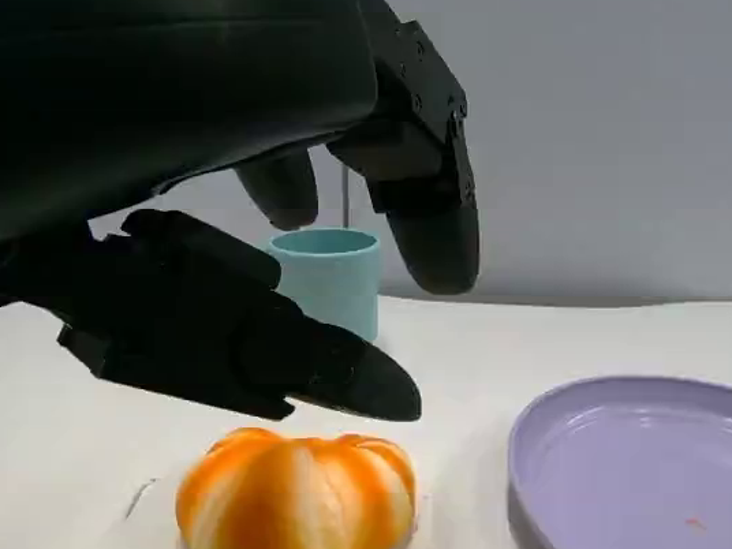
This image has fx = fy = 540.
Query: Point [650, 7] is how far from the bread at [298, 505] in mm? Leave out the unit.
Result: 469
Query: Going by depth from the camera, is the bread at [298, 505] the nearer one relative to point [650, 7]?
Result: Yes
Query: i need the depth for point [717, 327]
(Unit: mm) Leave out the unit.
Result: 448
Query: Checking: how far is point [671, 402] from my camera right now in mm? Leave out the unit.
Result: 316
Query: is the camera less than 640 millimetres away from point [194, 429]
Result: Yes
